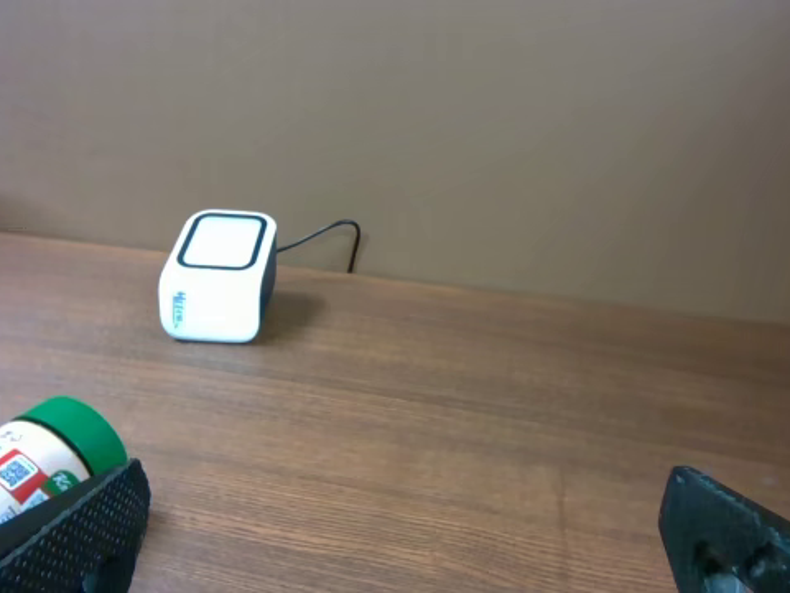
Fingertips: closer than 11 centimetres to the green lid?
A: No
B: Yes
A

